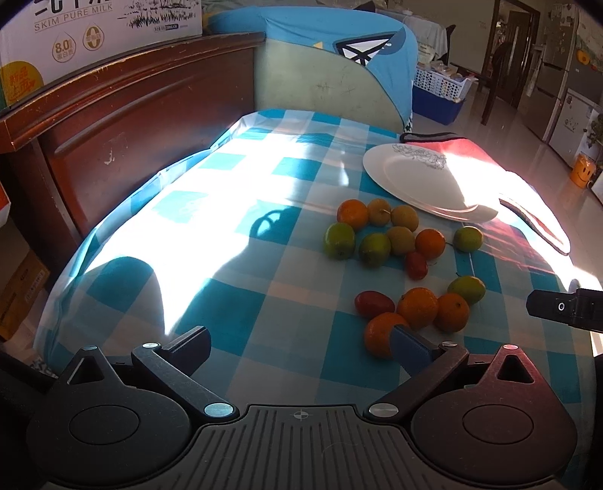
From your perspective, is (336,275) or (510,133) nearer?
(336,275)

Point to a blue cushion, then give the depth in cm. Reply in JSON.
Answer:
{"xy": [332, 49], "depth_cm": 41.5}

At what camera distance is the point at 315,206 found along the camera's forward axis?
305mm

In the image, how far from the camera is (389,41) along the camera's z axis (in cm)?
37.5

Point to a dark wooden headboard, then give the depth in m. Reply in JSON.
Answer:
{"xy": [124, 124], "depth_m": 0.231}

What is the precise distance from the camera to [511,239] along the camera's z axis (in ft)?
0.969

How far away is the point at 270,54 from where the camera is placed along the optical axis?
1.477 feet

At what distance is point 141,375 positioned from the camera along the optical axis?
7.7 cm

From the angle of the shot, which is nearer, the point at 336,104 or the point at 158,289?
the point at 158,289

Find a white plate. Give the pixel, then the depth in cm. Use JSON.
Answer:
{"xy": [415, 181], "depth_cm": 35.5}

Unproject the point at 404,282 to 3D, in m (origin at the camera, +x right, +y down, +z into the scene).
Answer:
(0.092, 0.020, 0.240)

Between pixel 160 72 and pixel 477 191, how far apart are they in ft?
1.475

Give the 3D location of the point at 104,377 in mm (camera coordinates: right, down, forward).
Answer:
(-59, 35, 63)

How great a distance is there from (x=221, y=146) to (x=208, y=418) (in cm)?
44.3

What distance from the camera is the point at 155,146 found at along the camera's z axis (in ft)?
0.964

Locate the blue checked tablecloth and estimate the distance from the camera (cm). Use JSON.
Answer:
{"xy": [264, 287], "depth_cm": 23.1}

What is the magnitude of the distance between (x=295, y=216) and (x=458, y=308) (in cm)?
18.4

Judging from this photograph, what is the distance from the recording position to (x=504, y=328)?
0.209 metres

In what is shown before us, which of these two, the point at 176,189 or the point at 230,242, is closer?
the point at 230,242

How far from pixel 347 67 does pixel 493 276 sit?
1.446 feet

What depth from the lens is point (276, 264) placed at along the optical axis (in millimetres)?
249
